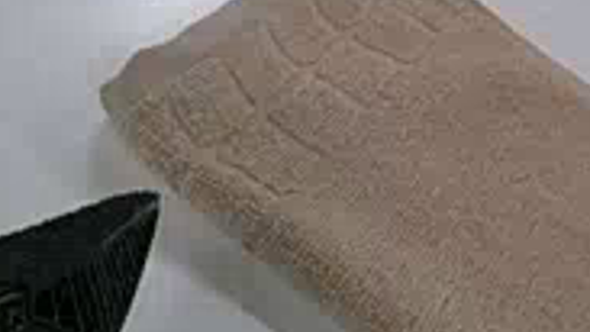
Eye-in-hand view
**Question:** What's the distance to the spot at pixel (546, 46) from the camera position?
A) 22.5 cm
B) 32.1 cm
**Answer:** B

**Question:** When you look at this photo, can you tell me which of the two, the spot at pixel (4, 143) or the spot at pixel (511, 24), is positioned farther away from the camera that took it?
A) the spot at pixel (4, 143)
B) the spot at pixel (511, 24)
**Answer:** B

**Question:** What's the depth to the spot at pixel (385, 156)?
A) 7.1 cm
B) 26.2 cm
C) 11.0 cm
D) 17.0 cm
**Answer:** B

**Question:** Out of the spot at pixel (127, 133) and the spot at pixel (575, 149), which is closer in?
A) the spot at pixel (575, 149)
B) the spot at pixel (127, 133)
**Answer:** B

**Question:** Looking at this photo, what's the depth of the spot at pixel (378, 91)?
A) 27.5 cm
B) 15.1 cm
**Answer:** A

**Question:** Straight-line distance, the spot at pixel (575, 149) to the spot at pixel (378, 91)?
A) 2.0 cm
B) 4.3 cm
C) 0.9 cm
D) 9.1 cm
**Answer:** D

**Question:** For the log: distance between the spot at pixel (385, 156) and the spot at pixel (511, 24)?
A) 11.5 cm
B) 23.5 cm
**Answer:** A

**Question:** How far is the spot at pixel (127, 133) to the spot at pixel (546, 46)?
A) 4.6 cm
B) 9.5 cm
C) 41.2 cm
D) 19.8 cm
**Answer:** D

